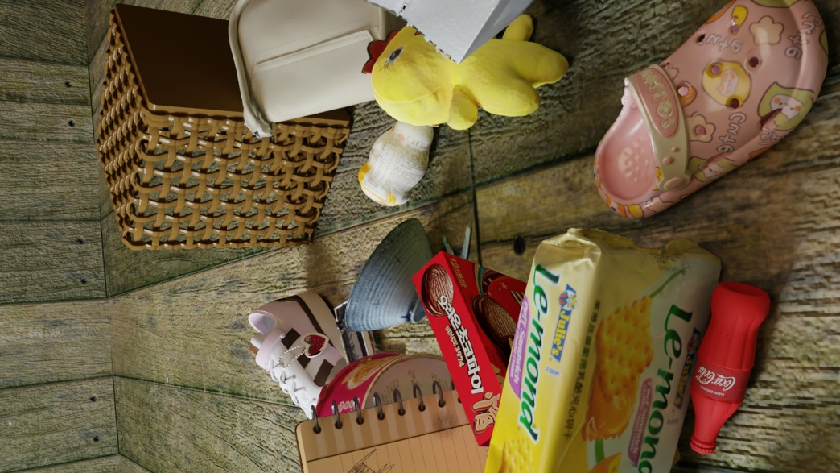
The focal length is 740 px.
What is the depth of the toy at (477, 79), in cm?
67.0
